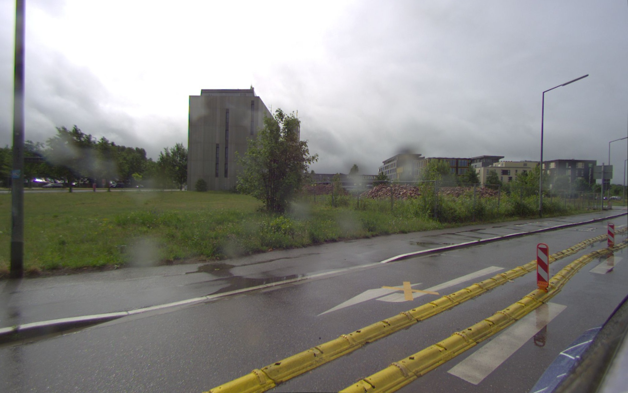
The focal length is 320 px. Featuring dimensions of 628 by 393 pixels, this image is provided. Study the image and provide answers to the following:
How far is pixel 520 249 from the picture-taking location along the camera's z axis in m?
9.20

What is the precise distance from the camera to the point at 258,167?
607 inches

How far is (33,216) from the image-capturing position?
46.9 feet

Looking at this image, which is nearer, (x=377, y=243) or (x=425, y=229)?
(x=377, y=243)

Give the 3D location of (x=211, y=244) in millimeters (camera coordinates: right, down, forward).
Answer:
(-2243, 1123, 7389)

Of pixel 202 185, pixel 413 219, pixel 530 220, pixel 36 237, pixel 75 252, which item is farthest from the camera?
pixel 202 185

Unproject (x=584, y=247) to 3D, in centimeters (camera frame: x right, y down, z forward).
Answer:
(814, 156, 960)

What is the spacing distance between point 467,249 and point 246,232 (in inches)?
244

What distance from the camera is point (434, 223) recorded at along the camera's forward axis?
44.0ft

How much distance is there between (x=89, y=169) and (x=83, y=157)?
2.79 meters

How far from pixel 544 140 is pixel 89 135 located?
2412 inches

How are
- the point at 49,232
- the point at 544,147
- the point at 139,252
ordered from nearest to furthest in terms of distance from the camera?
the point at 139,252 → the point at 49,232 → the point at 544,147

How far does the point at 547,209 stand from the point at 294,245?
2416 centimetres

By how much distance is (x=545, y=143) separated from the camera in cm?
2196

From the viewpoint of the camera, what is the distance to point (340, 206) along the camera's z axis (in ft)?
65.7

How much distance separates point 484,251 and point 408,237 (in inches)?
94.5

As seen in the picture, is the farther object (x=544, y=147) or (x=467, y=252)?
(x=544, y=147)

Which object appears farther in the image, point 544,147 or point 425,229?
point 544,147

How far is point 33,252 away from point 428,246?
8.96 metres

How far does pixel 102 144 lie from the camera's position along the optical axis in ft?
201

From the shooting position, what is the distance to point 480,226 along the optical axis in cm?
1457

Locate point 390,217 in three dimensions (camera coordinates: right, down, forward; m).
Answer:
(3.59, 1.08, 14.48)

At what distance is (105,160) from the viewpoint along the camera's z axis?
200ft
